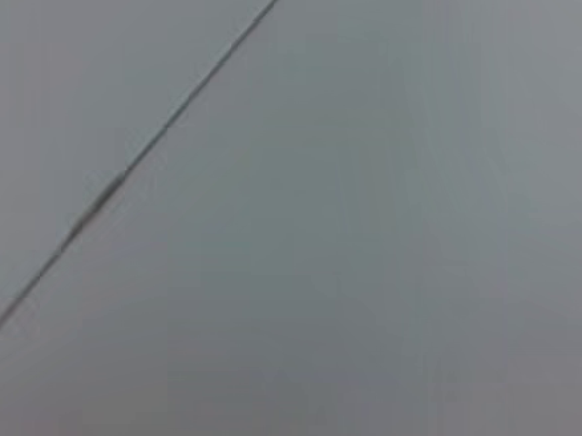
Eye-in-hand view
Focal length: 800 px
What distance separates point (552, 29) from the camera? -> 354 millimetres
What distance separates point (367, 174) from the camera? -> 388 millimetres
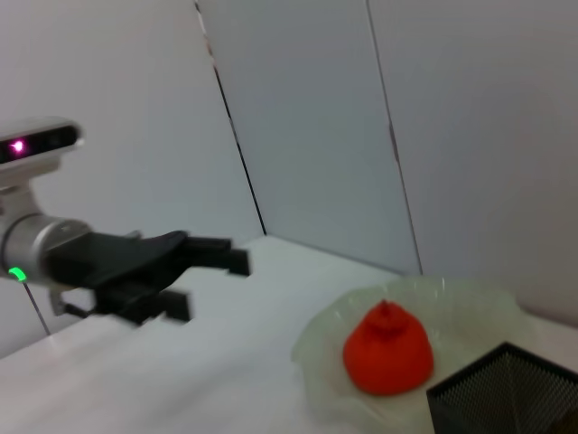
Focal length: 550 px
What distance separates point (502, 372) from the camera? -> 370 millimetres
What distance separates point (192, 157) from the camera? -> 944 millimetres
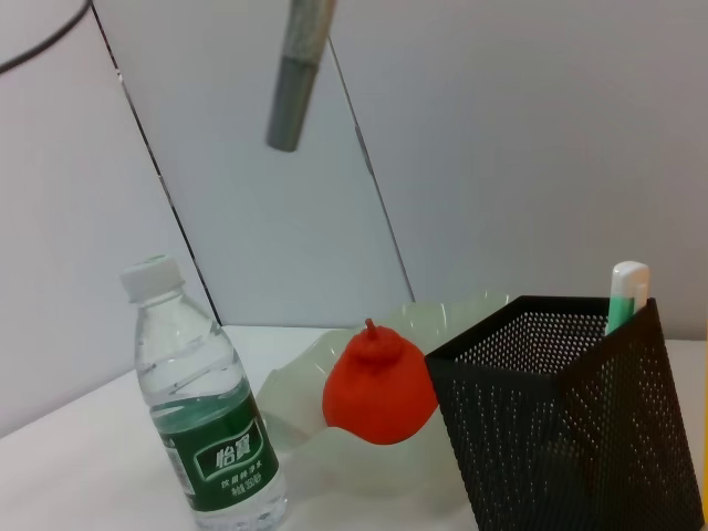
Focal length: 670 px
What distance separates point (454, 106) from the camera? -> 544 millimetres
What distance separates point (524, 232) from the camera? -> 544 millimetres
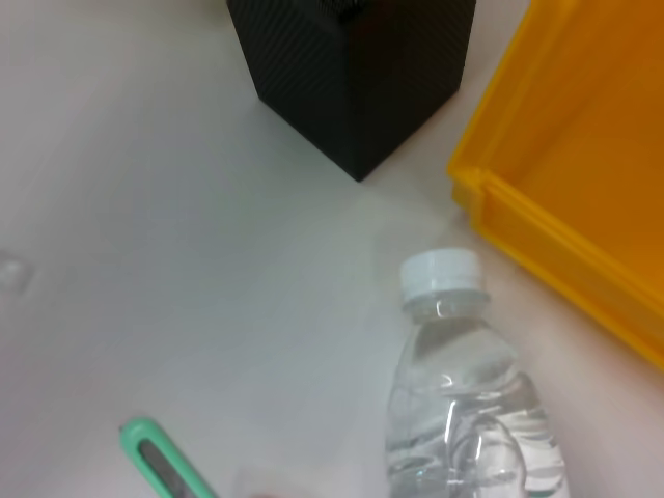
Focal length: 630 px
What distance separates point (263, 389) from the camera? -> 264 millimetres
What distance separates point (285, 178) from the camera? -> 297 millimetres
